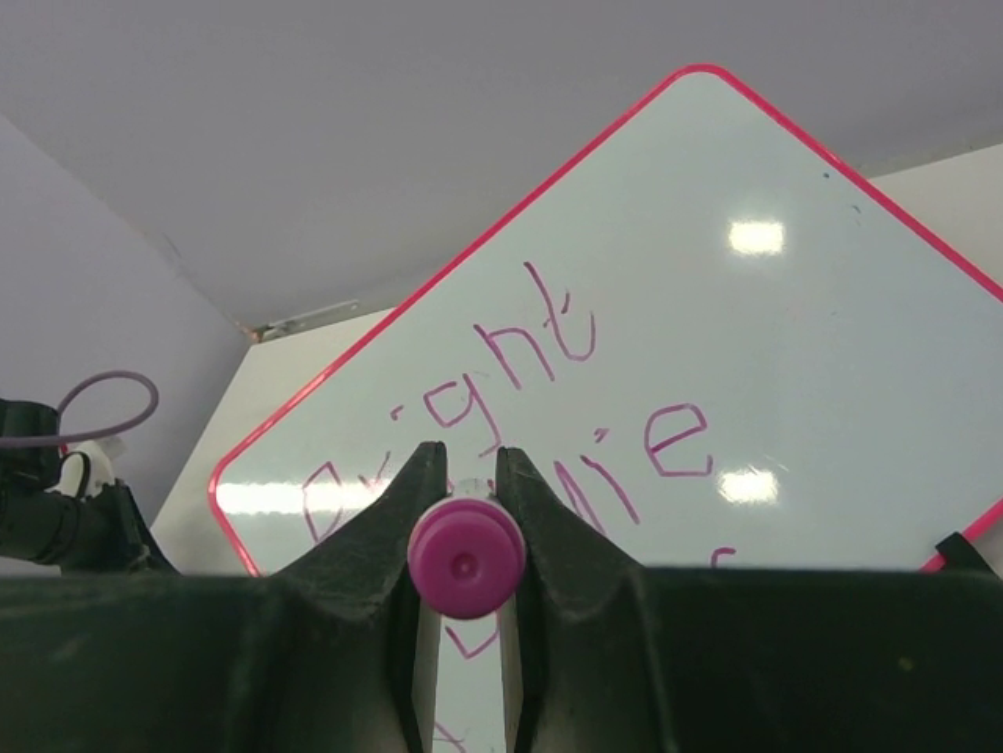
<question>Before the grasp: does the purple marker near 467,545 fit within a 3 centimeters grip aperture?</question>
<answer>Yep.</answer>
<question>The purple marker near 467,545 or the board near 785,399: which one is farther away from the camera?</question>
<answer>board</answer>
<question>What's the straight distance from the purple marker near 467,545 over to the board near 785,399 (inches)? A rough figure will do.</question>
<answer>13</answer>
